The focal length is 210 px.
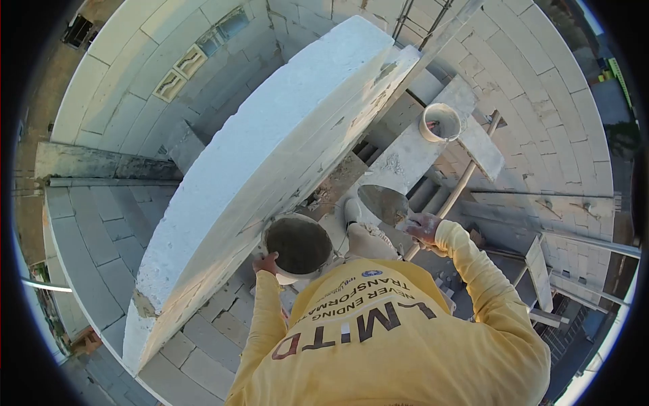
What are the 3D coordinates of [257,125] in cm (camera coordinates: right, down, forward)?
(-8.4, -8.4, 22.3)

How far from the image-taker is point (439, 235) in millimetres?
388

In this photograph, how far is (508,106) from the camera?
1082 millimetres

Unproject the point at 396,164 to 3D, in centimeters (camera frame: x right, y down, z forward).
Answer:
(43.4, -21.3, 130.2)

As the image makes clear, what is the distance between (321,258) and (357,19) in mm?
794

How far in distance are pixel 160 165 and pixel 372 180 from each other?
1735 millimetres

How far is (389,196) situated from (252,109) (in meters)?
0.429

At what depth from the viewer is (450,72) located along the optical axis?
1339mm

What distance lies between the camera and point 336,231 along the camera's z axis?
50.51 inches

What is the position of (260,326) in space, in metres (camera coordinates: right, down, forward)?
(-0.158, 0.297, 0.392)

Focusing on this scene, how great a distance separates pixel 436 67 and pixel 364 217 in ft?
4.762

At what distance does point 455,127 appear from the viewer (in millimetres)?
1134

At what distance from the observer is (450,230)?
1.235ft

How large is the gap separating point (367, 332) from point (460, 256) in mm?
264

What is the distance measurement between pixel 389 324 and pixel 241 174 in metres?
0.244

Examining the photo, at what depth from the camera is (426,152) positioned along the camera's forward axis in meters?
1.280

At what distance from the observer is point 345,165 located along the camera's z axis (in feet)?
10.255

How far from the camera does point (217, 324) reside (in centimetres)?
89.1
